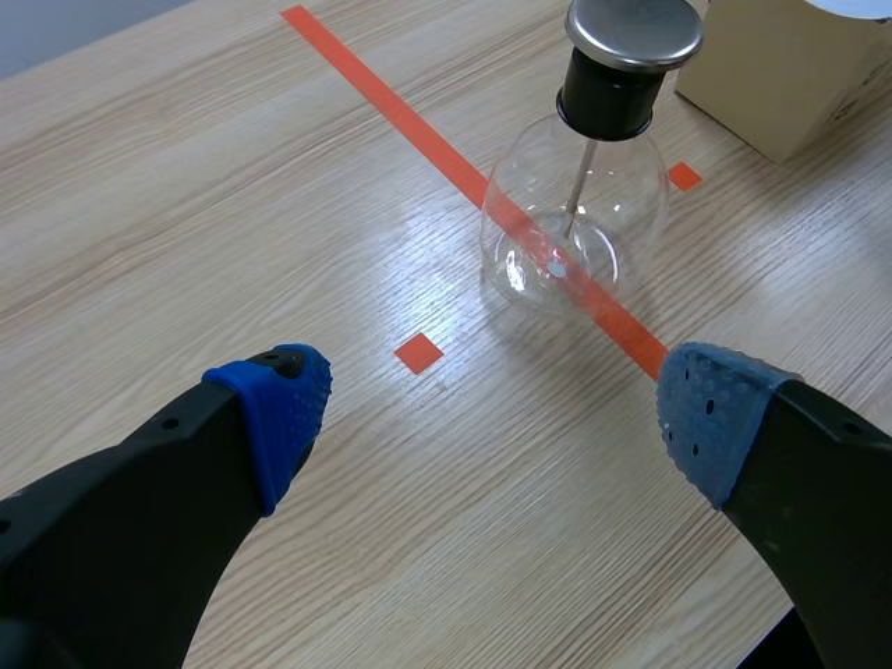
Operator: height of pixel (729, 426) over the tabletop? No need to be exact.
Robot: 0.18 m
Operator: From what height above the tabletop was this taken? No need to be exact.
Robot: 0.28 m
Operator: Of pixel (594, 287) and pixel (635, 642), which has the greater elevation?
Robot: pixel (594, 287)
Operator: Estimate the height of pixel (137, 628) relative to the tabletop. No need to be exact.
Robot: 0.19 m
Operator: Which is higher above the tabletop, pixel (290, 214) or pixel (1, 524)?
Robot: pixel (1, 524)
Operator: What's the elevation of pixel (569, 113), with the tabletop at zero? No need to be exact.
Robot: 0.12 m
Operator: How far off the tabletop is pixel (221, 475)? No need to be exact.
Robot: 0.18 m
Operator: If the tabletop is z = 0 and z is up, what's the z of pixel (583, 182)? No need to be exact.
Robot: 0.09 m
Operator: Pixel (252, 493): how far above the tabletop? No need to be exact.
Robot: 0.17 m
